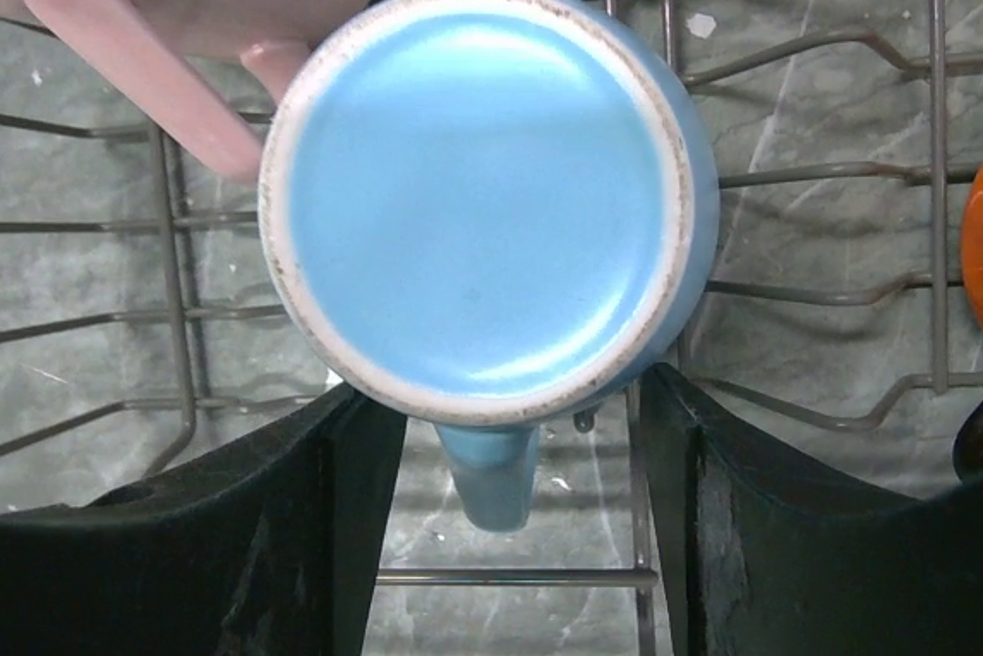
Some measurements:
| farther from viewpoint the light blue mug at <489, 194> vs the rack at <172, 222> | The rack |
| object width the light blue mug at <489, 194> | 60 mm |
